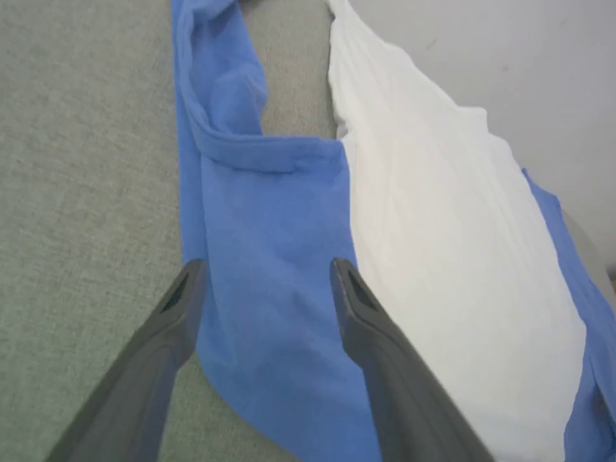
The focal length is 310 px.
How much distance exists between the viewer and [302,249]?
0.167 m

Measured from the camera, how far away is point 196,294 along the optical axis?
92 mm

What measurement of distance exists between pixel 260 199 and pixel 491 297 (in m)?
0.223

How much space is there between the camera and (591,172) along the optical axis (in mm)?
700

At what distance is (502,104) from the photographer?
606 mm

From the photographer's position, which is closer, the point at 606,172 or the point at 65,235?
the point at 65,235

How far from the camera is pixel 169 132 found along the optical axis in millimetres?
158

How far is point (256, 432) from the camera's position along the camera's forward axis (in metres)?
0.136

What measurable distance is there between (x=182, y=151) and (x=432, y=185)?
0.214 m

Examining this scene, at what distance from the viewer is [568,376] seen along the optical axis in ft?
1.017

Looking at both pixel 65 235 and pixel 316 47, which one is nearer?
pixel 65 235

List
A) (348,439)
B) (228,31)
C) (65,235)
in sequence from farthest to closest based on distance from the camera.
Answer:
(228,31), (348,439), (65,235)

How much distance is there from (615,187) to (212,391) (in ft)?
3.087

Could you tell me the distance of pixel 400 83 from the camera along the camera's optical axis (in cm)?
34.2

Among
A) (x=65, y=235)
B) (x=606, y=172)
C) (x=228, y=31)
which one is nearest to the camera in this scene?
(x=65, y=235)

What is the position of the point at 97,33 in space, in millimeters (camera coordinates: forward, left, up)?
(158, 111, 105)

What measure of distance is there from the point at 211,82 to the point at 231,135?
0.046 m

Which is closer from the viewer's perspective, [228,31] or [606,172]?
[228,31]

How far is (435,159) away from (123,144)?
26.7 cm

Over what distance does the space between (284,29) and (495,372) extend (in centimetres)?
31.5

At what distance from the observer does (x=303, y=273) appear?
0.532 feet

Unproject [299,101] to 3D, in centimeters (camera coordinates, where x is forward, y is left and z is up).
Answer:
(22.5, 0.7, 9.1)

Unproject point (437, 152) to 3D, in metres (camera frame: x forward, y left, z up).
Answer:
(0.318, -0.124, 0.076)
